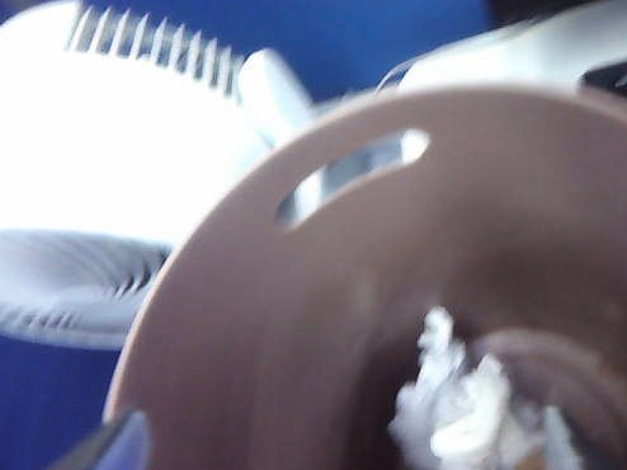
Along the gripper's pointing direction, the pink trash can at (513,258) lies ahead of the fingertips by 16.2 centimeters.
In the left-right direction, the pink trash can at (513,258) is displaced from the claw by 6.4 centimeters right.
